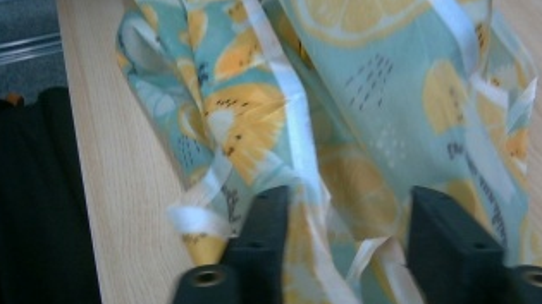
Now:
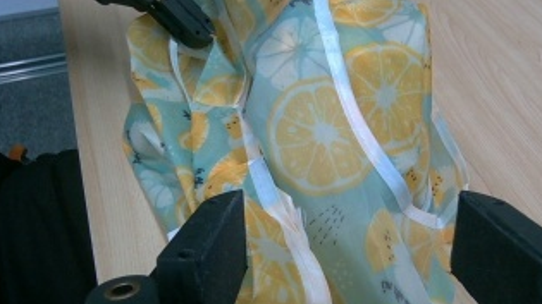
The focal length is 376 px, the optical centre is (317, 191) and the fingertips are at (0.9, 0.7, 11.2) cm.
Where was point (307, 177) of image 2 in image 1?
[340, 24]
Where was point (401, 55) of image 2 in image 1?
out of view
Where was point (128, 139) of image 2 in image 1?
[121, 47]
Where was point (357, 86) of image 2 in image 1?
out of view
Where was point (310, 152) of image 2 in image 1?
out of view
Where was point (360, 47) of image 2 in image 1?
out of view
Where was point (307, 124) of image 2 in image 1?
out of view
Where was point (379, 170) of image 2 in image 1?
[439, 11]
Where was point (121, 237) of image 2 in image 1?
[114, 154]
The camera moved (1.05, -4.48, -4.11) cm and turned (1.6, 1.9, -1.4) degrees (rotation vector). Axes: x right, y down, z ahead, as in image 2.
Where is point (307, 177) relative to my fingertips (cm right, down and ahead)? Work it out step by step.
Same point in image 1: (340, 24)
Lens distortion: small
With the camera's turn undone = (340, 24) rotated by (-1.6, -1.9, 1.4) degrees = (331, 37)
Shift in y = 37 − 177 = -140 px
Pixels from centre = 37 − 191 = -154 px
Depth = (focal length × move down − pixels from centre × move ahead) ÷ shift = (376 × (-4.48) − (-154) × (-4.11)) ÷ (-140) = (-1684.48 − 632.94) ÷ (-140) = -2317.42 ÷ (-140) = 16.6 cm
Right of the camera = (x − centre x) × depth ÷ focal length = (307 − 317) × 16.6 ÷ 376 = -0.4 cm
Down from the camera = (y − centre y) × depth ÷ focal length = (177 − 191) × 16.6 ÷ 376 = -0.6 cm
Offset = (right, down, depth) − fingertips = (-0.4, -0.6, 16.6) − (0.9, 0.7, 11.2) = (-1.3, -1.3, 5.4) cm
Between the fingers? no
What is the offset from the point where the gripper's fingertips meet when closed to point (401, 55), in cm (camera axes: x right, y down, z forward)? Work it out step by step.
Same point in image 1: out of view, so can't triangulate
Estimated depth ≈ 17.4 cm
Right of the camera = (x − centre x) × depth ÷ focal length = (401 − 317) × 17.4 ÷ 376 = 3.9 cm
Down from the camera = (y − centre y) × depth ÷ focal length = (55 − 191) × 17.4 ÷ 376 = -6.3 cm
Offset = (right, down, depth) − fingertips = (3.9, -6.3, 17.4) − (0.9, 0.7, 11.2) = (3.0, -7.0, 6.2) cm
Between the fingers? no
